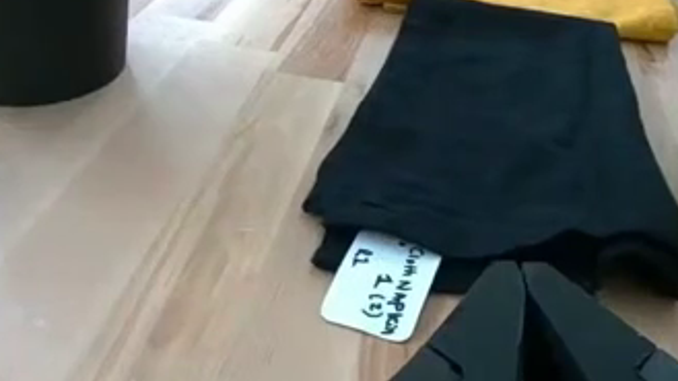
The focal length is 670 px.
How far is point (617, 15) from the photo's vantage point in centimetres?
43.6

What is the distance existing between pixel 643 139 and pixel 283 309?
0.19 m

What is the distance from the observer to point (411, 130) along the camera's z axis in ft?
1.08

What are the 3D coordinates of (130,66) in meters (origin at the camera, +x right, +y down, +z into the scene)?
(-0.107, -0.066, 0.379)

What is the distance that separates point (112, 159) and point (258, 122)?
6.8 centimetres

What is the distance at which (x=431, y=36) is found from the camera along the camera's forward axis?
404 mm

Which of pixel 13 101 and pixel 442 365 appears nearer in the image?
pixel 442 365

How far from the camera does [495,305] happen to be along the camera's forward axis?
84 mm

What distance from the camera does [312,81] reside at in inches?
14.76

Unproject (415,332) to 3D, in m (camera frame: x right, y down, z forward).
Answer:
(0.028, 0.052, 0.243)

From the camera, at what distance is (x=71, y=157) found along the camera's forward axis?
319 mm

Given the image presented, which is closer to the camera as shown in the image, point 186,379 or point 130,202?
point 186,379

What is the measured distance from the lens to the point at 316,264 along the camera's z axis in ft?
0.88

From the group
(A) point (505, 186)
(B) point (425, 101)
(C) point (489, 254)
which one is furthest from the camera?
(B) point (425, 101)

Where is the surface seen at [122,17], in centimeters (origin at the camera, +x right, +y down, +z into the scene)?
(-10.4, -8.6, 35.6)

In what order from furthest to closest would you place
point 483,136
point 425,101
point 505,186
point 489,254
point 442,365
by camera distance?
point 425,101 → point 483,136 → point 505,186 → point 489,254 → point 442,365

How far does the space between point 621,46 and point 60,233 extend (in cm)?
34.9

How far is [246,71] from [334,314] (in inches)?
6.98

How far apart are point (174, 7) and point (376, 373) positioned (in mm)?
291

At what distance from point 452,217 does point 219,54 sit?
0.18 metres

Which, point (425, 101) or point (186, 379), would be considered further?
point (425, 101)

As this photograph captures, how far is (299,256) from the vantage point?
0.897ft

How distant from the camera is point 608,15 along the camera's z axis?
0.44 metres
